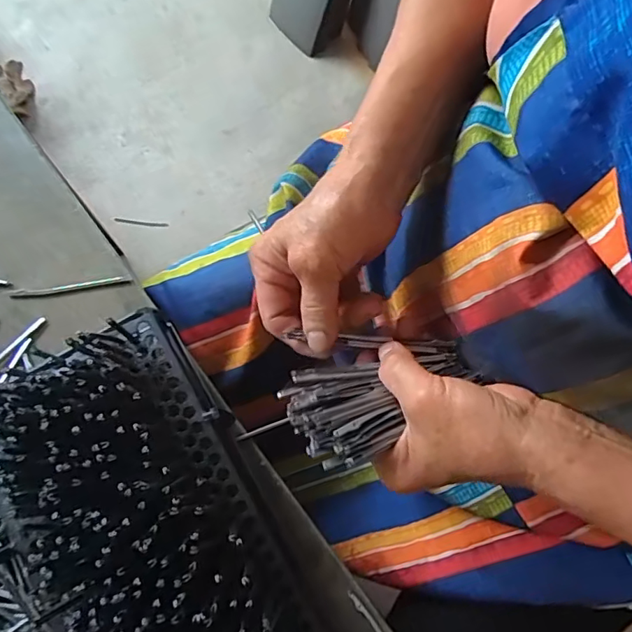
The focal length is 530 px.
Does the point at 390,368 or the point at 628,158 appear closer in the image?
the point at 628,158

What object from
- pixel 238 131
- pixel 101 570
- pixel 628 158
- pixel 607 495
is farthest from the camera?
pixel 238 131

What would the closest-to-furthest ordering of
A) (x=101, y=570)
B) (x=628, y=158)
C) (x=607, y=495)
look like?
(x=628, y=158), (x=607, y=495), (x=101, y=570)

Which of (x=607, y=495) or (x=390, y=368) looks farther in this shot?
(x=390, y=368)

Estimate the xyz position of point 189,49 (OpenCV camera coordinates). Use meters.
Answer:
(-0.271, -0.573, 1.160)

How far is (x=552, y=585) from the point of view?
1.295ft

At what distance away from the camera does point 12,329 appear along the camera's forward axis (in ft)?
1.527

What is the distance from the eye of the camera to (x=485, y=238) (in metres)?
0.287

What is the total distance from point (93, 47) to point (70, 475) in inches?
44.24

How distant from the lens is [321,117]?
1.124m

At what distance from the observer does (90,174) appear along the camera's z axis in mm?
1084

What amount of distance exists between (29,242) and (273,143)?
2.276ft

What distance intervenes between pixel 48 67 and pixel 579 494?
4.204 ft

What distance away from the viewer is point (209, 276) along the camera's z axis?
1.639ft

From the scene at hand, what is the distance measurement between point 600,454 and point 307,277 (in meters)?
0.182

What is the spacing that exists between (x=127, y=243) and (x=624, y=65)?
98.1 centimetres

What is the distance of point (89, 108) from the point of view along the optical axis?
1.136 meters

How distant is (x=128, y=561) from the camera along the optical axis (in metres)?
0.300

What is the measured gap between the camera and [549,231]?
254mm

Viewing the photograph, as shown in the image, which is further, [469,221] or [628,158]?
[469,221]

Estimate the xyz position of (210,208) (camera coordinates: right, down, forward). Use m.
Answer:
(-0.207, -0.211, 1.052)

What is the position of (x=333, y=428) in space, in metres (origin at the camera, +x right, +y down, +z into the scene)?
(0.010, 0.061, 0.287)

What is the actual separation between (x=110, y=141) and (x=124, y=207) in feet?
0.552
